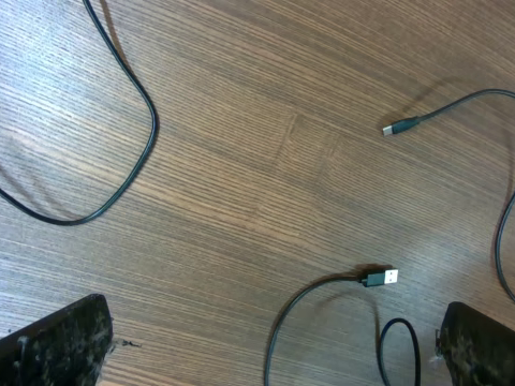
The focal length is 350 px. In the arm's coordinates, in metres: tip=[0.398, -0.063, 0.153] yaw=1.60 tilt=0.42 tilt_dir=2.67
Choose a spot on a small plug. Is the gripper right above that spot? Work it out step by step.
Small plug: pixel (402, 124)
Where the gripper would land: (231, 219)
Error right in the image ≈ 0.133 m
Error up in the image ≈ 0.073 m
Image right, in the arm's axes = (cos(yaw), sin(yaw)) = (cos(1.60), sin(1.60)) = (-0.029, 1.000)
Image up, in the arm's axes = (-sin(yaw), cos(yaw)) = (-1.000, -0.029)
Move = error right × image right + error up × image up = 0.133 × (-0.029, 1.000) + 0.073 × (-1.000, -0.029) = (-0.077, 0.131) m
New position = tip + move = (0.398, -0.063) + (-0.077, 0.131) = (0.321, 0.068) m
Length of the move = √((-0.077)² + 0.131²) = 0.152 m
Lined up (within 0.02 m)? 0.152 ≥ 0.02, so no
